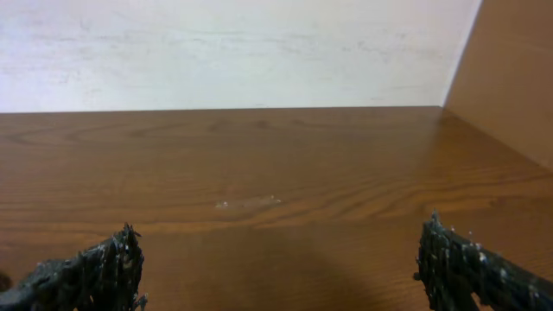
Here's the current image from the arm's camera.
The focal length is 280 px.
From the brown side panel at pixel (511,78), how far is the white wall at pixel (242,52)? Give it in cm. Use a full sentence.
The brown side panel at pixel (511,78) and the white wall at pixel (242,52) are 52.4 cm apart.
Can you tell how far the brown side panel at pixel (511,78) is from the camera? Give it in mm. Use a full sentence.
From the lens, the brown side panel at pixel (511,78) is about 536 mm away.
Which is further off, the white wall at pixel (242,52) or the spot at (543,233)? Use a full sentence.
Given the white wall at pixel (242,52) and the spot at (543,233), the farther one from the lens is the white wall at pixel (242,52).
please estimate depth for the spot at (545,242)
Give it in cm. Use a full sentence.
The range from the camera to the spot at (545,242) is 32.8 cm.
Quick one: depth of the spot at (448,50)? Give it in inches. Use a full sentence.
Along the camera's viewing axis, the spot at (448,50) is 24.8 in out.
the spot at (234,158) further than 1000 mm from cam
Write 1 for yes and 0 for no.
0
